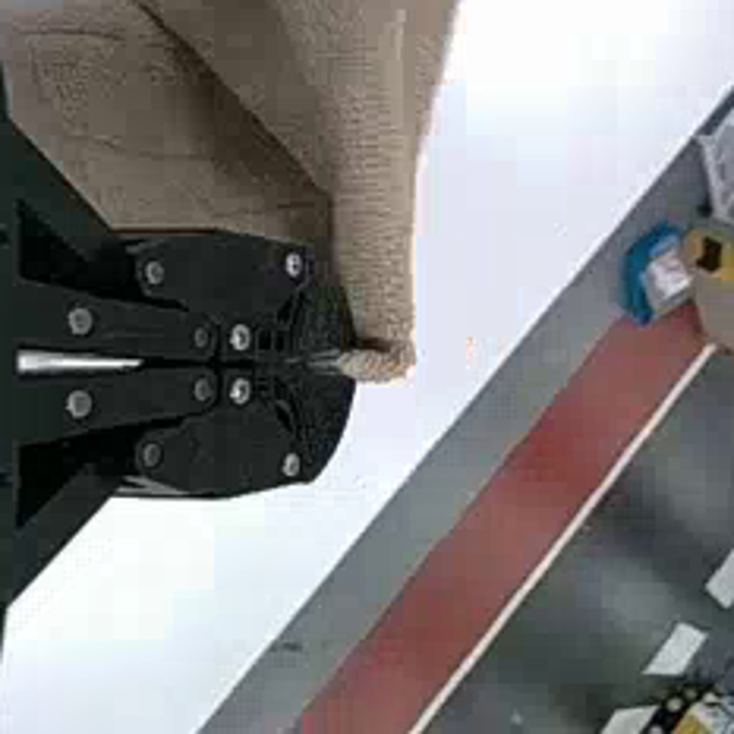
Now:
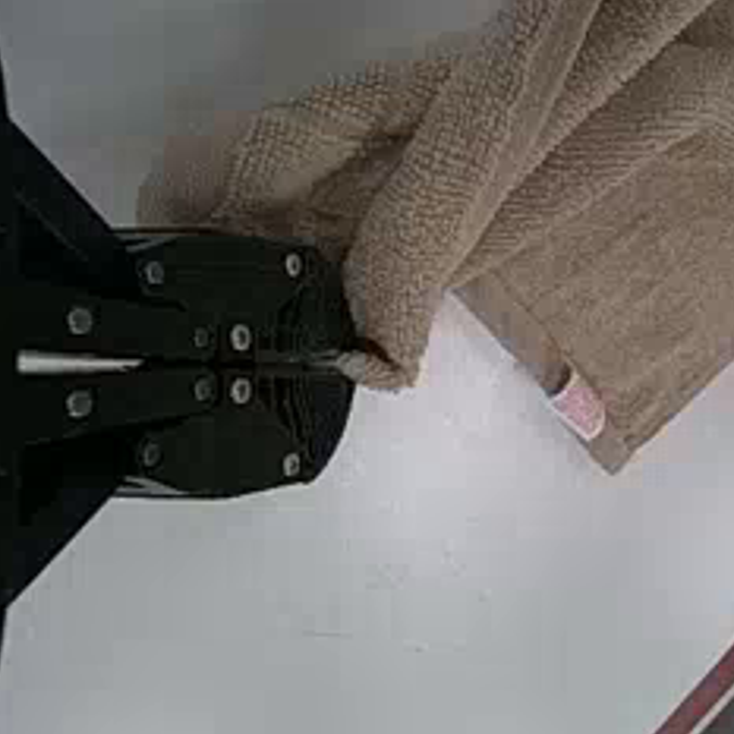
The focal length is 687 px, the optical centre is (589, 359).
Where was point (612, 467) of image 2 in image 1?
hidden
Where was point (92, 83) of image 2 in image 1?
out of view
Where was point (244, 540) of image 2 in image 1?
out of view
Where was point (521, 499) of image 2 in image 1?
out of view
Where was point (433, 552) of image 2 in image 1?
out of view
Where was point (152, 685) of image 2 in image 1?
out of view
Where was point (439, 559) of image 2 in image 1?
out of view
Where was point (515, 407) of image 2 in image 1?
out of view
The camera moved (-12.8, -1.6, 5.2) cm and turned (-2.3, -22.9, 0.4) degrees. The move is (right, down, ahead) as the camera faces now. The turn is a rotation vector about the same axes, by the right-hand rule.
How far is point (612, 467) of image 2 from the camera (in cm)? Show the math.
Match in image 1: hidden, so can't triangulate
Depth: about 33.2 cm
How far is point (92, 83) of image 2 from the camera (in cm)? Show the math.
Match in image 1: out of view, so can't triangulate
Depth: about 19.7 cm
